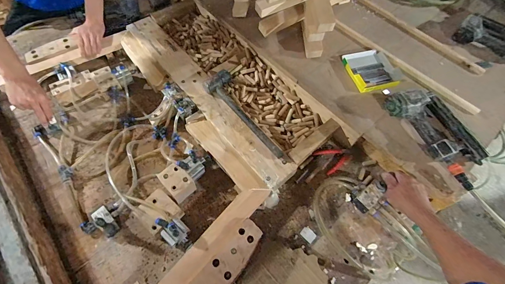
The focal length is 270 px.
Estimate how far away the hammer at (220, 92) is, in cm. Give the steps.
Opposite edges: (218, 71), (283, 163)
Physical span across the line of sight ≈ 33.2 cm
Span in pixels = √((283 − 218)² + (163 − 71)²) = 113 px
Distance = focal length × physical span / span in pixels = 270 × 33.2 / 113 = 79.3 cm
